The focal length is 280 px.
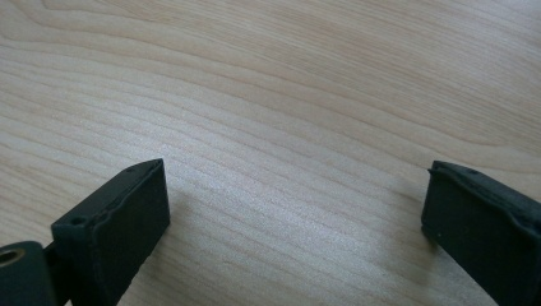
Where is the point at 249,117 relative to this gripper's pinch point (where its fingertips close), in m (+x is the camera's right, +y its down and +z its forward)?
(-0.018, -0.021, 0.005)

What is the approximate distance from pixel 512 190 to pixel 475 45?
99mm

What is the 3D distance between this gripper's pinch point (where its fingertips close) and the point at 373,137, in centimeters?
3.6

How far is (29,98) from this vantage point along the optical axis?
0.122m

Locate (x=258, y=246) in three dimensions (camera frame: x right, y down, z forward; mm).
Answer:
(-4, 33, 97)

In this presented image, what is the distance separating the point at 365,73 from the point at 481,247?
85mm

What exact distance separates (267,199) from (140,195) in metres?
0.046

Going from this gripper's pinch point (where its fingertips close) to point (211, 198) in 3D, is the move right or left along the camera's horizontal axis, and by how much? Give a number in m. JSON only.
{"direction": "left", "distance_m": 0.031}

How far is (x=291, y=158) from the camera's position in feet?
0.362

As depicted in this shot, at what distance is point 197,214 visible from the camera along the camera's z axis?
102 millimetres

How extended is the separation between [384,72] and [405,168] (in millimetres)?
47

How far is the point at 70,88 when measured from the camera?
0.407ft

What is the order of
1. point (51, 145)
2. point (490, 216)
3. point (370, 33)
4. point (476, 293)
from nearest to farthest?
point (490, 216)
point (476, 293)
point (51, 145)
point (370, 33)

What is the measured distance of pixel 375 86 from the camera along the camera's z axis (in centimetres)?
12.3

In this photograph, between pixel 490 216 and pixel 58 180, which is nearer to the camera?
pixel 490 216

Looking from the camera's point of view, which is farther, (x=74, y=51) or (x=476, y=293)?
(x=74, y=51)

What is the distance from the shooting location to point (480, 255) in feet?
0.212

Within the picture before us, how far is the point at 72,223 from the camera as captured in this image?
0.056m

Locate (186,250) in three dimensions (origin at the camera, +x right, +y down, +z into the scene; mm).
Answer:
(-29, 34, 97)

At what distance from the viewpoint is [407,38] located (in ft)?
0.438

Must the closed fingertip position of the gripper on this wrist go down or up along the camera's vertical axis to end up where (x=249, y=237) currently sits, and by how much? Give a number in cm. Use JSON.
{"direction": "down", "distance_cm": 2.4}

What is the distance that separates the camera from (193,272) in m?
0.095

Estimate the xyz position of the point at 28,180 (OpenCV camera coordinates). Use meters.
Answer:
(-0.095, 0.011, 0.108)

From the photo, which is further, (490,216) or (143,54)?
(143,54)

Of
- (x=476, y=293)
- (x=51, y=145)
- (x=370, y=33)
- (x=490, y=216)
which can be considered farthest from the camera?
(x=370, y=33)

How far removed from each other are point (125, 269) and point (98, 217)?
0.016 metres

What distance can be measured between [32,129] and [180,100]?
0.063 m
